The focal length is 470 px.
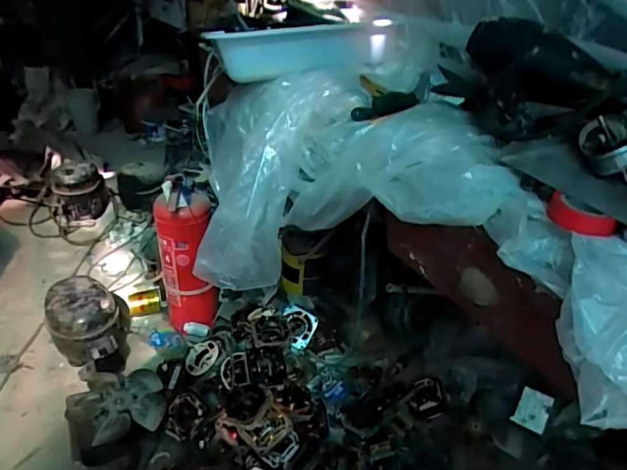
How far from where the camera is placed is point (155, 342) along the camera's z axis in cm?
113.4

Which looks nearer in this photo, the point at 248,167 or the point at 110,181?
the point at 248,167

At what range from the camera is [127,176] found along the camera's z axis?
1.535 meters

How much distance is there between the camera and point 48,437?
93.3 centimetres

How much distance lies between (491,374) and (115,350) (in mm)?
833

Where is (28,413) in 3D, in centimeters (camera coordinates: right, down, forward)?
(-59.5, 37.2, 99.0)

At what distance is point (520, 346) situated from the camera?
1025 millimetres

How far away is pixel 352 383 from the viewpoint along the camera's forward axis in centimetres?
105.5

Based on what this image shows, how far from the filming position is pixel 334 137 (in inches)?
24.17

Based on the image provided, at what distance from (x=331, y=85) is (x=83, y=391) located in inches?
33.91

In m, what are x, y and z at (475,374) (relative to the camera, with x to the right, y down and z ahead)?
(0.366, 0.314, 1.068)

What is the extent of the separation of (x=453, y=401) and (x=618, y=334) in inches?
32.72

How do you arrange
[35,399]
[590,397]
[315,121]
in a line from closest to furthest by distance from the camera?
[590,397], [315,121], [35,399]

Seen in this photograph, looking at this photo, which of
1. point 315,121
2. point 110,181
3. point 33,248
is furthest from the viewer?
point 110,181

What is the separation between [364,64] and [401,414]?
68.7 centimetres

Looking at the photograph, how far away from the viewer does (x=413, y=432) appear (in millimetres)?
960

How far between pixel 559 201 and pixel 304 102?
376 mm

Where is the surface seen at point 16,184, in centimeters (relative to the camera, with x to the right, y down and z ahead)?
(-100.1, -17.1, 159.4)

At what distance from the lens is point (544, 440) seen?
3.264ft

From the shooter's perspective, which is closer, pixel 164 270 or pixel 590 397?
pixel 590 397

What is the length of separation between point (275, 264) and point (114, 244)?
949 mm

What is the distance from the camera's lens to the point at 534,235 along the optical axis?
1.338 ft

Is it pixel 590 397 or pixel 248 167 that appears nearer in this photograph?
pixel 590 397
